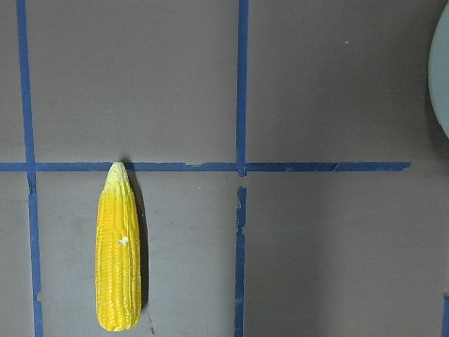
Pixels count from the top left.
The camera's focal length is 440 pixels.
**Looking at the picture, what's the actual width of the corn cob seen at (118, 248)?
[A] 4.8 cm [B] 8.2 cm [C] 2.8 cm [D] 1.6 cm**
[A]

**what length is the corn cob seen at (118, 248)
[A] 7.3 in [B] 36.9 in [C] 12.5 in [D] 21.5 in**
[A]

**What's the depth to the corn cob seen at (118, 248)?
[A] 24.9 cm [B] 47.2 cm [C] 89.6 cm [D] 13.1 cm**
[B]

